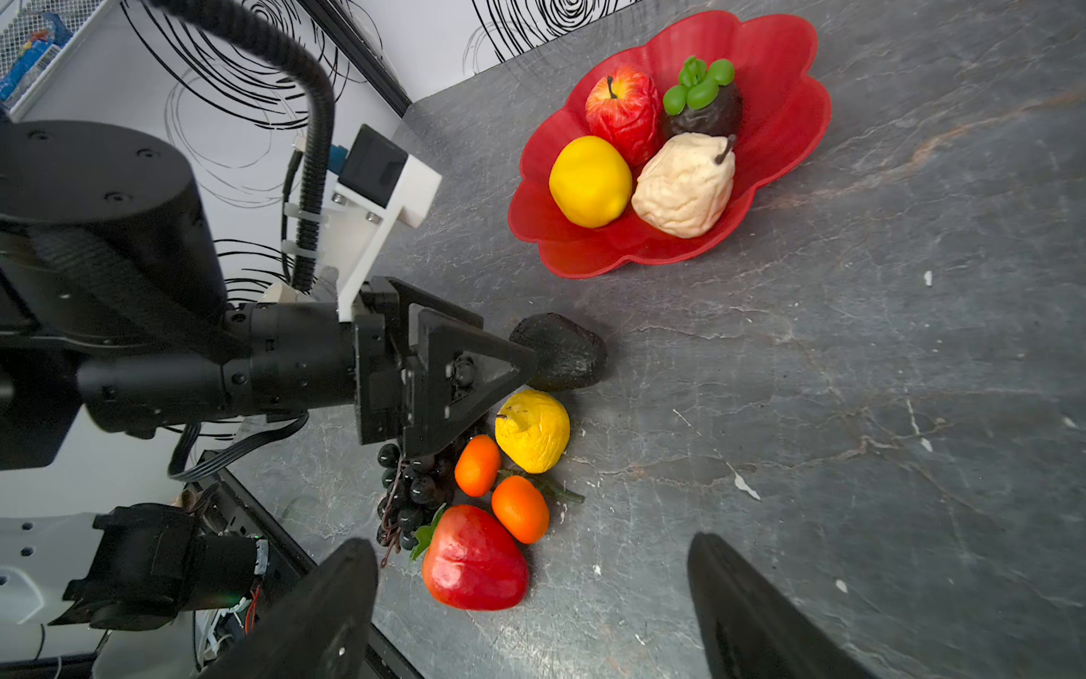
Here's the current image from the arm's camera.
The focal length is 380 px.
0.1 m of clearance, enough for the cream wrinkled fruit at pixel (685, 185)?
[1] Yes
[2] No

[1] Yes

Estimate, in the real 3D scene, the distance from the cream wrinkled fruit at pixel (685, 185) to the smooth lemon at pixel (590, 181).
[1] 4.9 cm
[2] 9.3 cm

[2] 9.3 cm

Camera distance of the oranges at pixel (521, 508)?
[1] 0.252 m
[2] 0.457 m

[1] 0.252 m

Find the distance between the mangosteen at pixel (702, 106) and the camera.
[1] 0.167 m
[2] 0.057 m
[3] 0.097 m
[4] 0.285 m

[4] 0.285 m

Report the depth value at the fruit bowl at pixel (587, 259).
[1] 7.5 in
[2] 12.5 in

[2] 12.5 in

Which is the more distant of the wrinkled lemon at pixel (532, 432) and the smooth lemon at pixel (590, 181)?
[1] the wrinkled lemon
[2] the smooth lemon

[2] the smooth lemon

